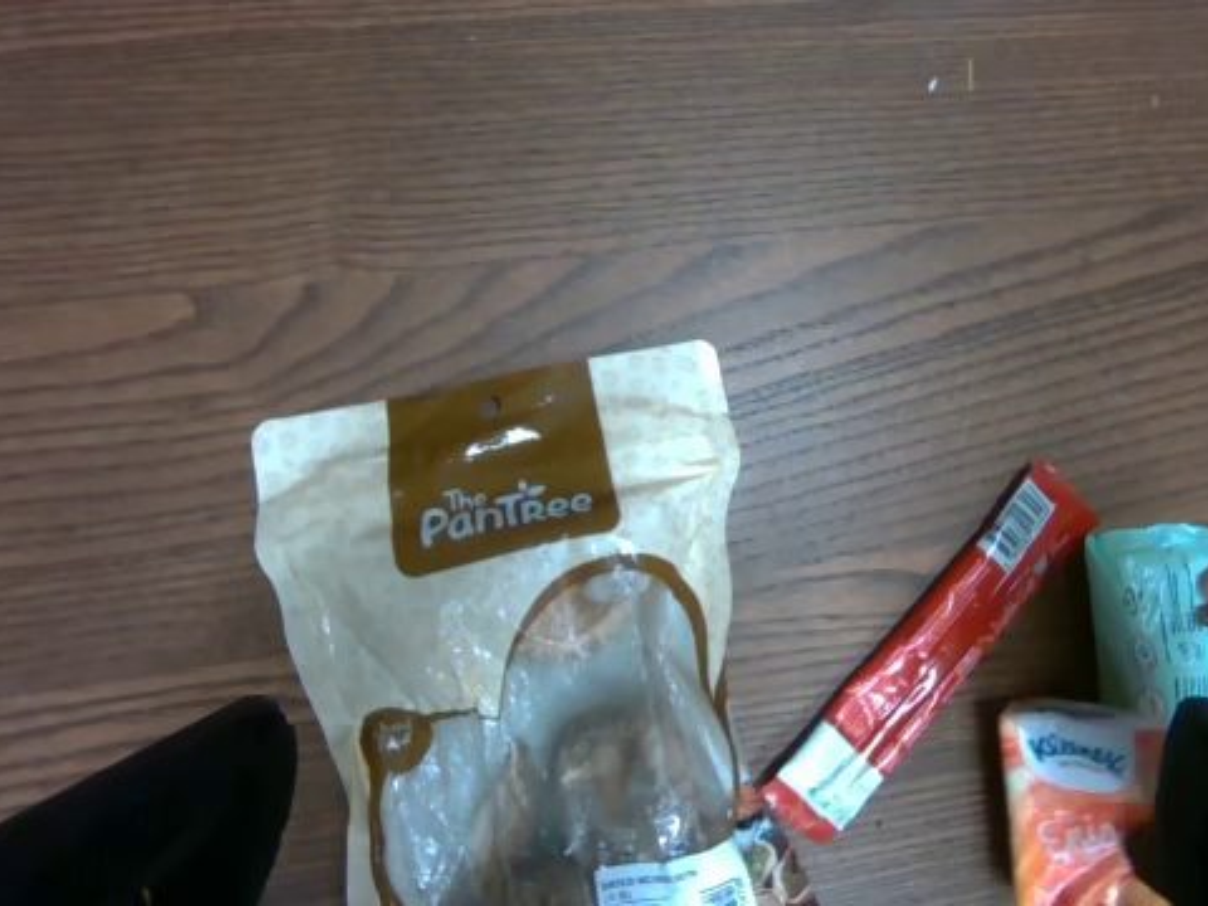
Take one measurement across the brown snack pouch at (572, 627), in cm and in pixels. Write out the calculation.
Real span ≈ 14.2 cm
Endpoints: (288, 637), (728, 622)
Span in the image = √((728 - 288)² + (637 - 622)²) = 440 px
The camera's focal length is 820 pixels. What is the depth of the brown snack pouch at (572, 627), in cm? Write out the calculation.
Distance = focal length × real span / span in the image = 820 × 14.2 / 440 = 26.5 cm
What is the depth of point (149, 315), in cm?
26.9
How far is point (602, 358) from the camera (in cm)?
28.8
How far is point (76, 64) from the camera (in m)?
0.272
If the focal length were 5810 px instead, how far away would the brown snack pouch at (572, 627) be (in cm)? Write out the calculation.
Distance = focal length × real span / span in the image = 5810 × 14.2 / 440 = 187.5 cm
